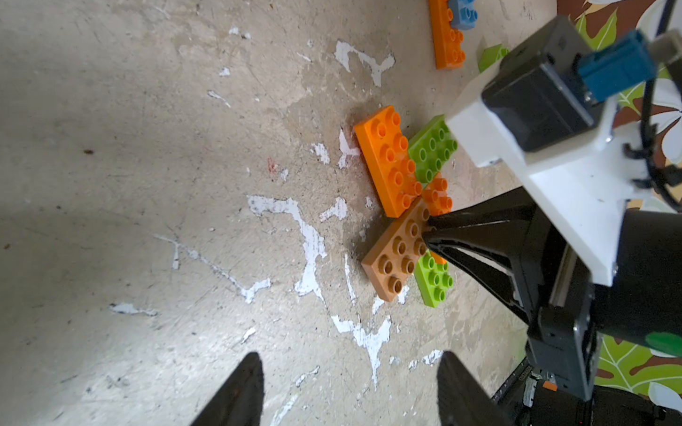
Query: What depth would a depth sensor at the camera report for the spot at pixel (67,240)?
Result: ~4.4 inches
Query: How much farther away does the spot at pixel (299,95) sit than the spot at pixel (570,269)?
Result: ~1.6 inches
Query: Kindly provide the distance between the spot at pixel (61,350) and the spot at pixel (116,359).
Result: ~0.7 inches
